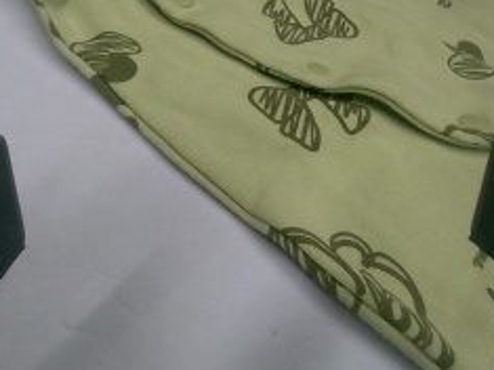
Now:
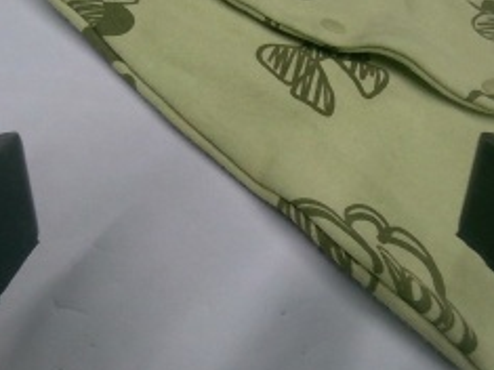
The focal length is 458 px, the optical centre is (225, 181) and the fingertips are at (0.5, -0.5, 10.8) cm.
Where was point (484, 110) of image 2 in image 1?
[459, 143]
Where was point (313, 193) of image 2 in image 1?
[301, 222]
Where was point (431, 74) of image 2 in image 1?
[410, 111]
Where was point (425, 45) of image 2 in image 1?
[404, 84]
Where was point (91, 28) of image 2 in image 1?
[98, 76]
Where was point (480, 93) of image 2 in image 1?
[455, 127]
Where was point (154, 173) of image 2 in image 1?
[154, 206]
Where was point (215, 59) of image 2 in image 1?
[210, 102]
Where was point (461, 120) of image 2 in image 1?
[438, 153]
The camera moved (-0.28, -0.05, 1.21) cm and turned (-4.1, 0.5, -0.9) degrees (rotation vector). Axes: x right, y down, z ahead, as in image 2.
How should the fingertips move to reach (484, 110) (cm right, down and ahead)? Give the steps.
Same point in image 1: (459, 143)
Lens distortion: small
Corrected for the turn = (459, 143) rotated by (4.1, -0.5, 0.9) degrees = (457, 114)
Parallax in x = 457 - 484 = -27 px
Pixels from centre = 457 - 225 = 232 px
Depth = (focal length * move right - pixels from centre * move ahead) / parallax = (458 * (-0.28) - 232 * 1.21) / (-27) = (-128.24 - 280.72) / (-27) = -408.96 / (-27) = 15.1 cm
Right of the camera = (x - centre x) * depth / focal length = (484 - 225) * 15.1 / 458 = 8.5 cm
Down from the camera = (y - centre y) * depth / focal length = (110 - 181) * 15.1 / 458 = -2.3 cm
From the fingertips = (right, down, depth) - fingertips = (8.5, -2.3, 15.1) - (0.5, -0.5, 10.8) = (8.0, -1.8, 4.3) cm
Between the fingers? no
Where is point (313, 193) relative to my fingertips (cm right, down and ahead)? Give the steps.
Same point in image 1: (301, 222)
Lens distortion: small
Corrected for the turn = (301, 222) rotated by (4.1, -0.5, 0.9) degrees = (296, 190)
Parallax in x = 296 - 313 = -17 px
Pixels from centre = 296 - 225 = 71 px
Depth = (focal length * move right - pixels from centre * move ahead) / parallax = (458 * (-0.28) - 71 * 1.21) / (-17) = (-128.24 - 85.91) / (-17) = -214.15 / (-17) = 12.6 cm
Right of the camera = (x - centre x) * depth / focal length = (313 - 225) * 12.6 / 458 = 2.4 cm
Down from the camera = (y - centre y) * depth / focal length = (193 - 181) * 12.6 / 458 = 0.3 cm
From the fingertips = (right, down, depth) - fingertips = (2.4, 0.3, 12.6) - (0.5, -0.5, 10.8) = (1.9, 0.8, 1.8) cm
Between the fingers? no
